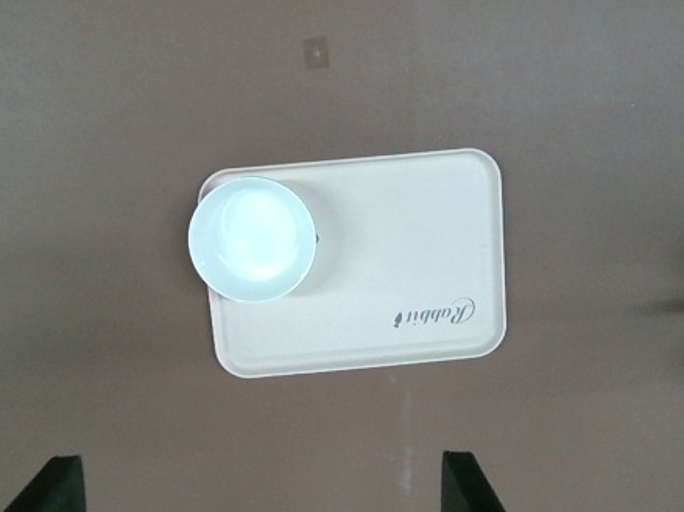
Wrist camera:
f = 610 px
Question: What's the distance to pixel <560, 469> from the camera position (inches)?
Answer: About 27.2in from the camera.

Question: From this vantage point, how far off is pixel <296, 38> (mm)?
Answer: About 582mm from the camera.

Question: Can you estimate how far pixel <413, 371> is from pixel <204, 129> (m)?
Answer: 0.333m or so.

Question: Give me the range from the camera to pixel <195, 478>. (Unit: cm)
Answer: 65.8cm.

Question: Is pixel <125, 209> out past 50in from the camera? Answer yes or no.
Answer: no

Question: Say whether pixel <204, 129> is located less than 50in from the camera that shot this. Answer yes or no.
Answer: yes

